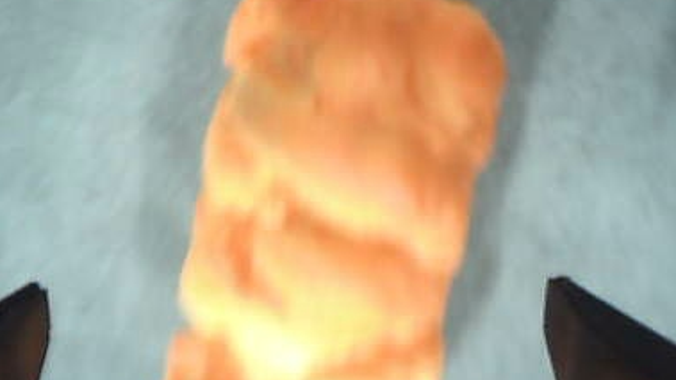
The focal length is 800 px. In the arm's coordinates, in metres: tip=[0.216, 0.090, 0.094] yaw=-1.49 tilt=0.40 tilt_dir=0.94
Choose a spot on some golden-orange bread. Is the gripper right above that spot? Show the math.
Golden-orange bread: pixel (350, 134)
Where the gripper would land: (325, 280)
Error right in the picture ≈ 0.002 m
Error up in the picture ≈ 0.025 m
Picture right, in the arm's axes = (cos(yaw), sin(yaw)) = (cos(-1.49), sin(-1.49)) = (0.081, -0.997)
Picture up, in the arm's axes = (-sin(yaw), cos(yaw)) = (0.997, 0.081)
Move = error right × picture right + error up × picture up = 0.002 × (0.081, -0.997) + 0.025 × (0.997, 0.081) = (0.025, 0.000) m
Target = tip + move = (0.216, 0.090) + (0.025, 0.000) = (0.241, 0.090) m
Length of the move = √(0.025² + 0.000²) = 0.025 m
Lined up (within 0.02 m)? 0.025 ≥ 0.02, so no
